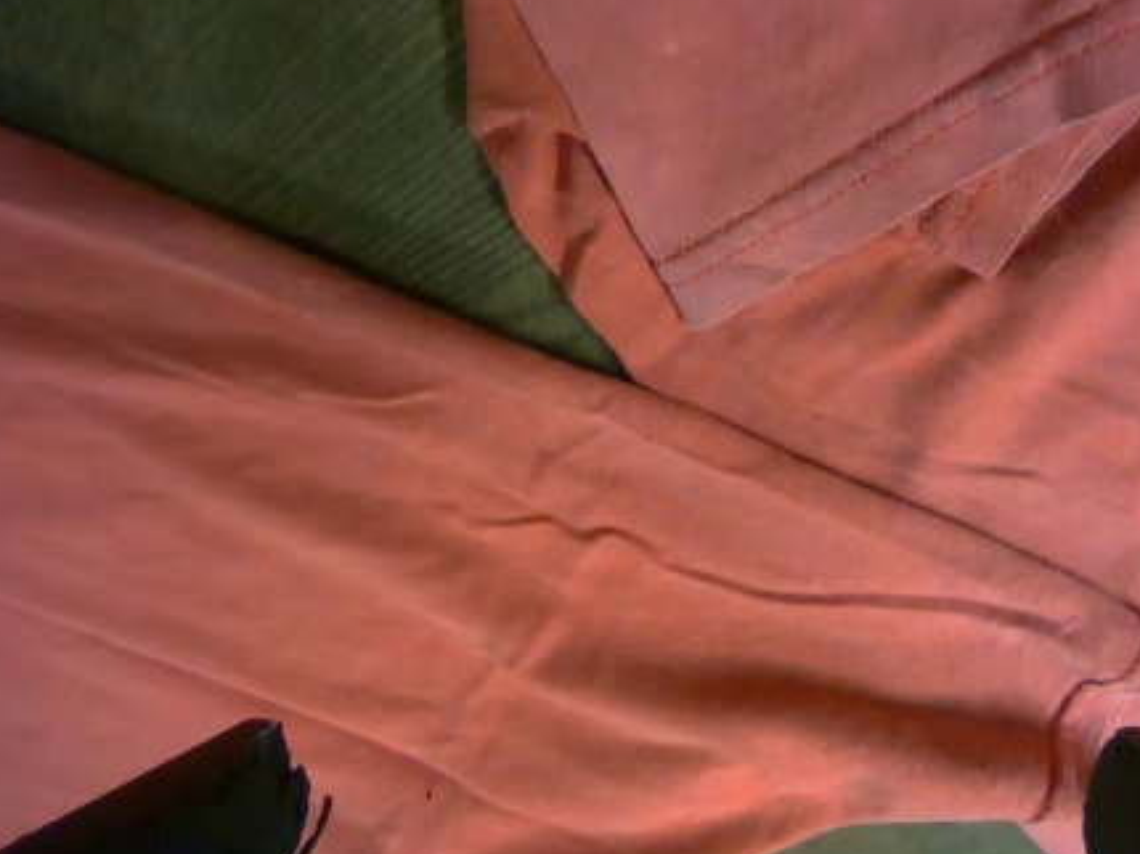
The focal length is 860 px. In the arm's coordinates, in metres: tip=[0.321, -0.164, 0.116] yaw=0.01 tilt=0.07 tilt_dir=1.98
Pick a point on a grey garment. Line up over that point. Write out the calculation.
Grey garment: at (261, 94)
Spot straight below the gripper: (708, 416)
Error right in the image: about -0.098 m
Error up in the image: about 0.072 m
Image right, in the arm's axes = (cos(yaw), sin(yaw)) = (cos(0.01), sin(0.01)) = (1.000, 0.010)
Image up, in the arm's axes = (-sin(yaw), cos(yaw)) = (-0.010, 1.000)
Move = error right * image right + error up * image up = -0.098 * (1.000, 0.010) + 0.072 * (-0.010, 1.000) = (-0.099, 0.071) m
Goal = tip + move = (0.321, -0.164) + (-0.099, 0.071) = (0.222, -0.093) m
Length of the move = sqrt((-0.099)^2 + 0.071^2) = 0.122 m
Lined up to begin with (within 0.02 m)? 0.122 >= 0.02, so no
